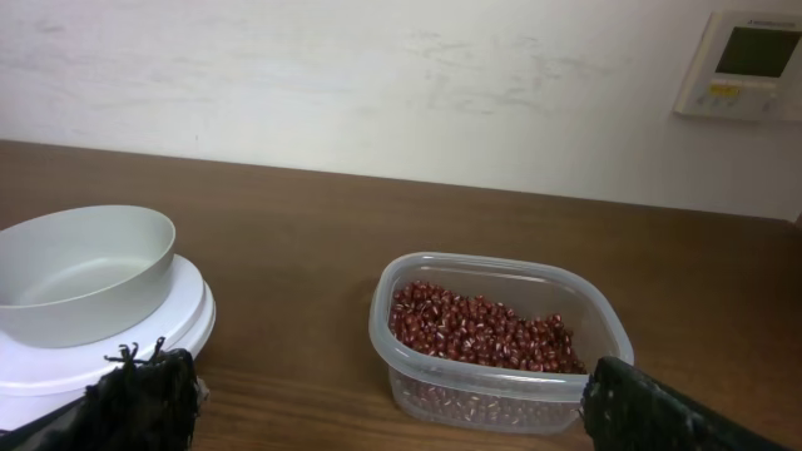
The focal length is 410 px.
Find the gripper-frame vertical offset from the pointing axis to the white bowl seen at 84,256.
Down 82 mm.
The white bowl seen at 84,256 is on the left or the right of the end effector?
Left.
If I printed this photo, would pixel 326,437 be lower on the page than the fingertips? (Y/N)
Y.
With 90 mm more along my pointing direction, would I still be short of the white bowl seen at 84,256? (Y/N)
Y.
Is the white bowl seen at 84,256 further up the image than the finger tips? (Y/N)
Y.
